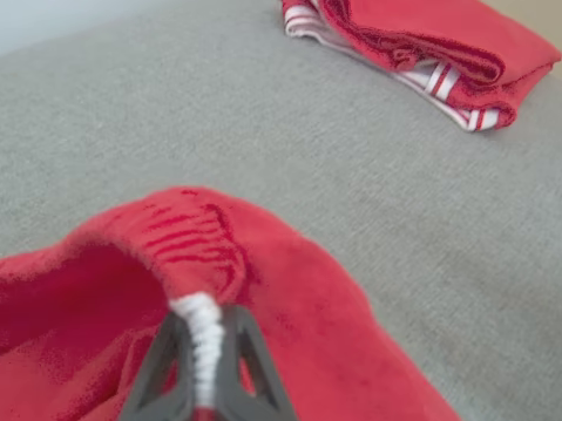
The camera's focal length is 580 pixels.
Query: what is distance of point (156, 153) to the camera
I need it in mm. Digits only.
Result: 297
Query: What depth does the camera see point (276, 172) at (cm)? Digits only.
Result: 32.0
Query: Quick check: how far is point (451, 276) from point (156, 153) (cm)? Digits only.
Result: 15.9
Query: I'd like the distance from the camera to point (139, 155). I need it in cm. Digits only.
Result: 29.1
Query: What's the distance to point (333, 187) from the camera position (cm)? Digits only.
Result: 32.3
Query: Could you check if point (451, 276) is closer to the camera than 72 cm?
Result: yes
